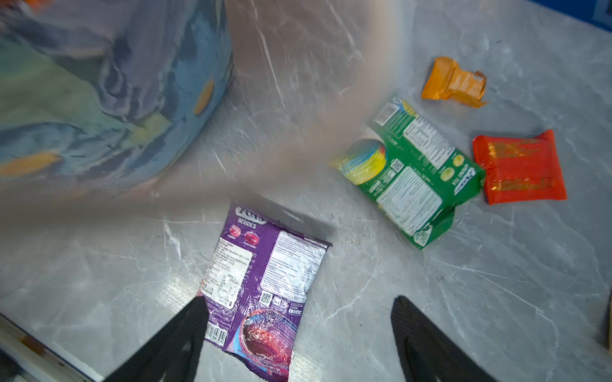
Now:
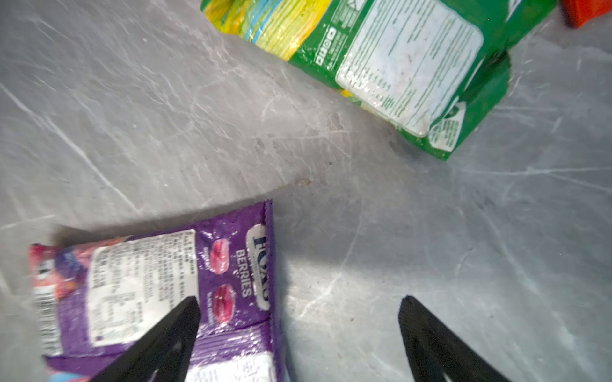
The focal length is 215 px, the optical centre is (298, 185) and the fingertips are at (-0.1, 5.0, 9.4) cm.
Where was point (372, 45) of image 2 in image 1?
[394, 192]
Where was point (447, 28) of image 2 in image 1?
[426, 193]
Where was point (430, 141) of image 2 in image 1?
[414, 238]
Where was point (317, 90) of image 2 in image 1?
[365, 200]
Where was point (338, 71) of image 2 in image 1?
[378, 198]
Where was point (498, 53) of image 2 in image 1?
[450, 207]
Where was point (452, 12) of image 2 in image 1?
[430, 188]
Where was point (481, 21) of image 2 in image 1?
[441, 194]
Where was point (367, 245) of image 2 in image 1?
[376, 284]
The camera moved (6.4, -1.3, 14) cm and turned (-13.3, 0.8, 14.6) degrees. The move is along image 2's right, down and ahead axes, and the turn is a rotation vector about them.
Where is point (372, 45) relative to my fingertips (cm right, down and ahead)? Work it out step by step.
Match in image 1: (394, 192)
Lens distortion: small, but non-square pixels can throw off triangulation
Estimated depth ≈ 10.7 cm
Right of the camera ≈ 3.7 cm
Down from the camera ≈ -6.5 cm
Offset = (right, down, depth) − fingertips = (3.7, -6.5, 10.7) − (-0.1, 5.0, 9.4) = (3.8, -11.5, 1.3) cm
If I closed now, would that point be between the fingertips? no
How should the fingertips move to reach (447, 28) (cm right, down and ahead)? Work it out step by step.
Match in image 1: (426, 193)
Lens distortion: small, but non-square pixels can throw off triangulation
Estimated depth ≈ 10.9 cm
Right of the camera ≈ 7.5 cm
Down from the camera ≈ -7.4 cm
Offset = (right, down, depth) − fingertips = (7.5, -7.4, 10.9) − (-0.1, 5.0, 9.4) = (7.6, -12.4, 1.5) cm
If I closed now, would that point be between the fingertips? no
